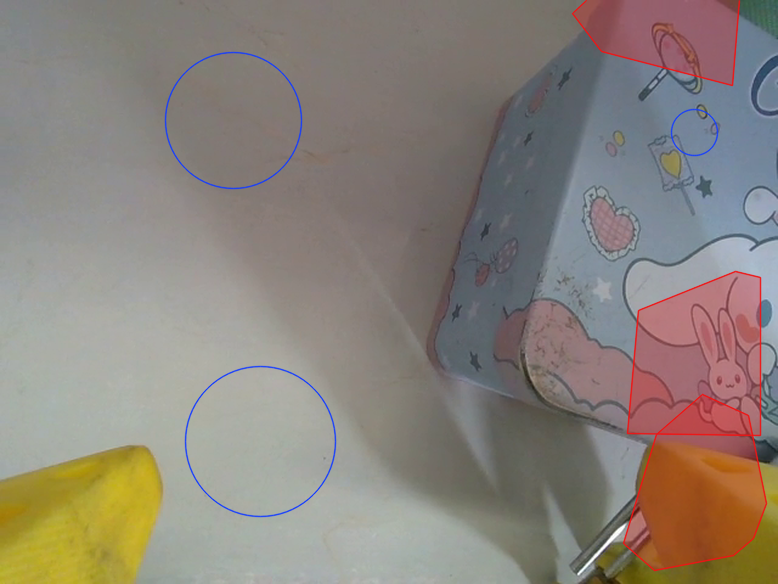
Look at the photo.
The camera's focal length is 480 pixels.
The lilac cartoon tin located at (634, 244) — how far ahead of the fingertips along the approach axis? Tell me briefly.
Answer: 1.9 inches forward.
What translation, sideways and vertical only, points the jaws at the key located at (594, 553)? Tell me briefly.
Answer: About 3.1 inches right and 4.0 inches down.
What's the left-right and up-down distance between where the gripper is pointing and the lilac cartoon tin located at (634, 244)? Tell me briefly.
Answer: 2.4 inches right and 1.1 inches up, roughly.
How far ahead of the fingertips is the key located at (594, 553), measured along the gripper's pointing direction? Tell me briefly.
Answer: Around 2.1 inches forward.
